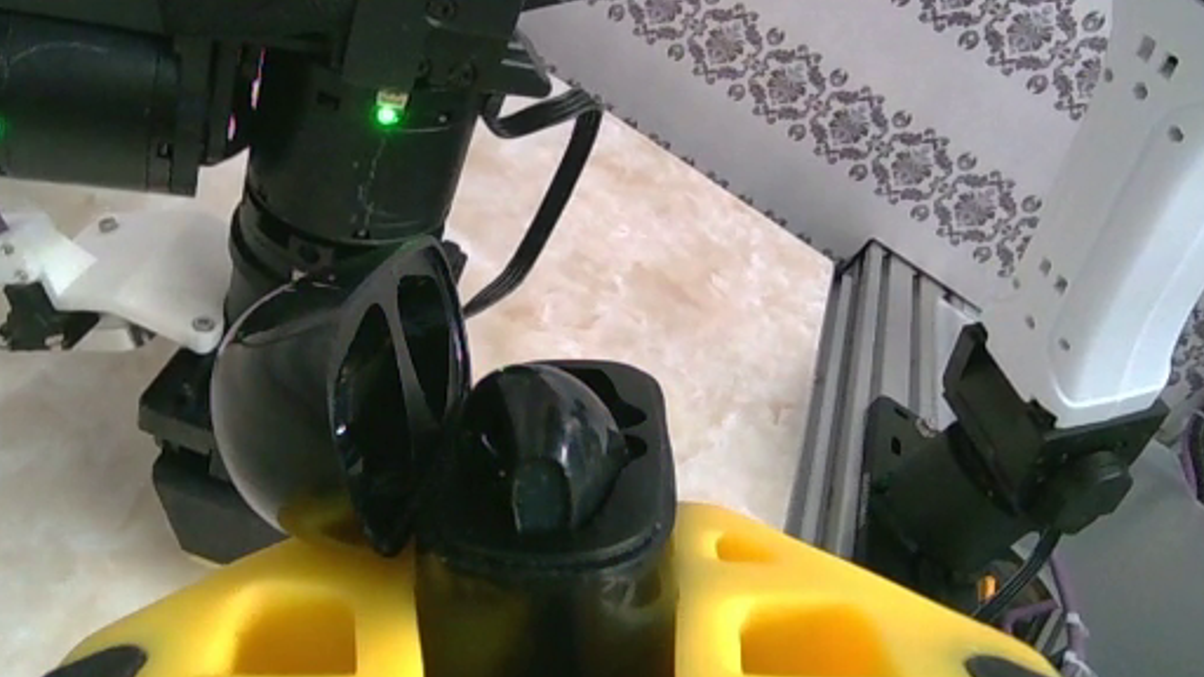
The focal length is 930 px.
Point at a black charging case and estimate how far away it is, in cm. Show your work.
Position in the image: (539, 610)
Endpoints: (417, 564), (674, 569)
Span in the image = √((674 - 417)² + (569 - 564)²) = 257 px
Real span ≈ 1.8 cm
Depth = focal length · real span / span in the image = 930 · 1.8 / 257 = 6.5 cm
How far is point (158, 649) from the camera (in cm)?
6.1
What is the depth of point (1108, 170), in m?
0.334
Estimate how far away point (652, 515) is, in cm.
6.8
